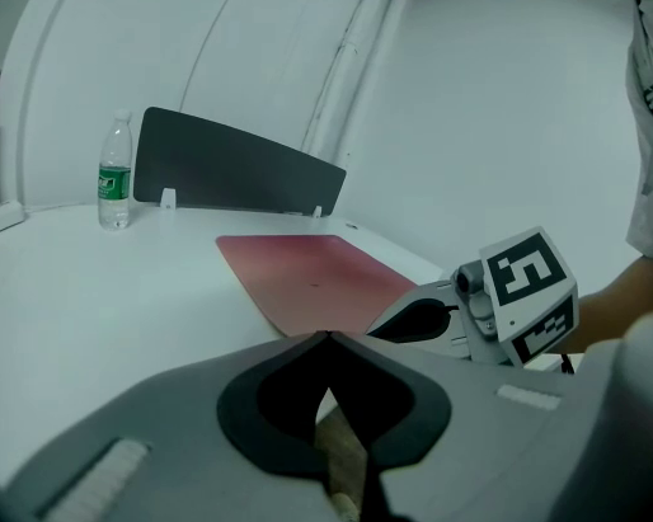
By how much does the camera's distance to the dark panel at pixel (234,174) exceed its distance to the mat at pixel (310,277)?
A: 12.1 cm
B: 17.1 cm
A
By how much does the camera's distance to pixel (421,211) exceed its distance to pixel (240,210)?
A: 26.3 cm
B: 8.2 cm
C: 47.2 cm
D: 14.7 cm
A
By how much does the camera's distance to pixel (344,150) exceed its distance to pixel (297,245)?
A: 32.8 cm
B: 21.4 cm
A
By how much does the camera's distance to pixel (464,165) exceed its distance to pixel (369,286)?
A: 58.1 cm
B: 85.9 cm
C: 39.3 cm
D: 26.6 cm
D
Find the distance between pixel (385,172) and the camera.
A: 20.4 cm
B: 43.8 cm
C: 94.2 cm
C
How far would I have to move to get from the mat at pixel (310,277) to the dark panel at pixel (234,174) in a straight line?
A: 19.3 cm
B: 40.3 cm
B
